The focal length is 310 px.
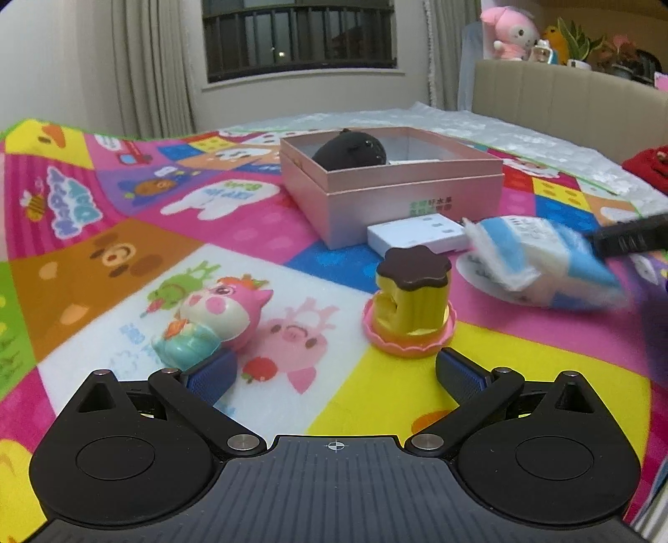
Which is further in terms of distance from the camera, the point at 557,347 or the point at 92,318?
the point at 92,318

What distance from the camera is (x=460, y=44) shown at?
5.748ft

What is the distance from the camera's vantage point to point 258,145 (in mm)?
680

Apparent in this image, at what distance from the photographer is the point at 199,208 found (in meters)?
0.366

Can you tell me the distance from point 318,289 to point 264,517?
179 millimetres

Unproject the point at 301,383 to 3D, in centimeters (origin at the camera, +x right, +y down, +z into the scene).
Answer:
(-1.7, 5.4, 15.1)

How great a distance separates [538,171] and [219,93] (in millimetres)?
2011

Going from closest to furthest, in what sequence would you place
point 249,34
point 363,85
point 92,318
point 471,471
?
point 471,471, point 92,318, point 249,34, point 363,85

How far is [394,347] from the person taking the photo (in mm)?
157

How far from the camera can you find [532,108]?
1035 mm

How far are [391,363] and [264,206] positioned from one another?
0.256m

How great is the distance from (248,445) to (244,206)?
1.073 feet

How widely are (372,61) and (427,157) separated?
2.104 meters

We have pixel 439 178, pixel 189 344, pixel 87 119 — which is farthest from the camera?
pixel 87 119

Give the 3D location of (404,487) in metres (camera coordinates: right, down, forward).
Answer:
(0.013, 0.039, 0.048)

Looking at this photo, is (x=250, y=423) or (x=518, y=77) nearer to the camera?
(x=250, y=423)

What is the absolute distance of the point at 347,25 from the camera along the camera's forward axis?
1.773m

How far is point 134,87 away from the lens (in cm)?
144.1

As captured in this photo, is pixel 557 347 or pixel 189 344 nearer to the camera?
pixel 189 344

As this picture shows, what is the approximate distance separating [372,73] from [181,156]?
190.6 cm

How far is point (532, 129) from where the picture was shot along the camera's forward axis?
1073 millimetres

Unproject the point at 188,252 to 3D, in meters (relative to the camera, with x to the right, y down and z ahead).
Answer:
(-0.139, -0.022, 0.275)

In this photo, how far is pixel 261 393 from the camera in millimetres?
145
